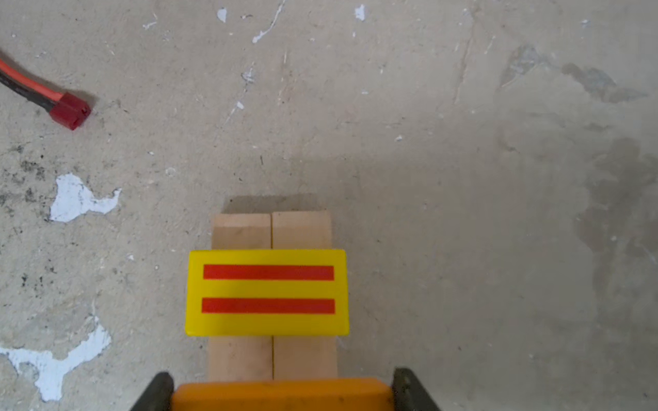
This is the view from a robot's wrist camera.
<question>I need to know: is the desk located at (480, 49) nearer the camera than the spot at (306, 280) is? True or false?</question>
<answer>False.</answer>
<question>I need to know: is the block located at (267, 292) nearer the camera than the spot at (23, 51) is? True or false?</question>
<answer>True.</answer>
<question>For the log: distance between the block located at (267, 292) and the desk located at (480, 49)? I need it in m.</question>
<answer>I get 0.159 metres.</answer>
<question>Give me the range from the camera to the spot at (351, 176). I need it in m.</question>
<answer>Roughly 0.167 metres from the viewpoint.</answer>
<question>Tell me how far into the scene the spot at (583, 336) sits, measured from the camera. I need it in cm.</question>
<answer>Maybe 17.3 centimetres.</answer>
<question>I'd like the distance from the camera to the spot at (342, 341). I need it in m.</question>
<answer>Somewhere near 0.153 metres.</answer>
